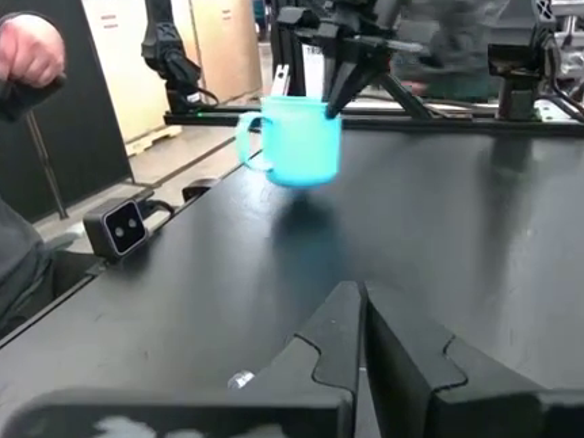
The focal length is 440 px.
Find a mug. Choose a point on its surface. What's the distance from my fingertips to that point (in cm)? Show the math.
Where the fingertips would meet: at (359, 298), depth ≈ 10.9 cm
Mug: at (297, 159), depth ≈ 45.4 cm
Ahead = object depth - fingertip depth = 45.4 - 10.9 = 34.5 cm
Right of the fingertips ≈ -3.1 cm
Down from the fingertips ≈ -8.5 cm
Straight-line distance = √(ahead² + right² + down²) = √(34.5² + (-3.1)² + (-8.5)²) = 35.7 cm
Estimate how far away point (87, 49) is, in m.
2.56
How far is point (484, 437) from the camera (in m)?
0.04
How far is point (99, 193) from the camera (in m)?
2.79
